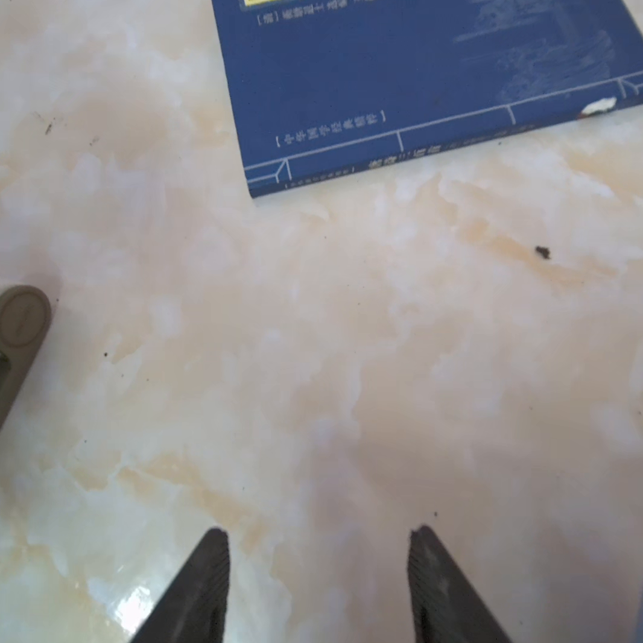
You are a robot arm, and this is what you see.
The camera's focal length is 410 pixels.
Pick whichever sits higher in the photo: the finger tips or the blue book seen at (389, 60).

In the photo, the blue book seen at (389, 60) appears higher than the finger tips.

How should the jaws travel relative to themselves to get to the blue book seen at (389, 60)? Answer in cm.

The blue book is 3.6 cm right, 10.3 cm up and 15.0 cm forward.

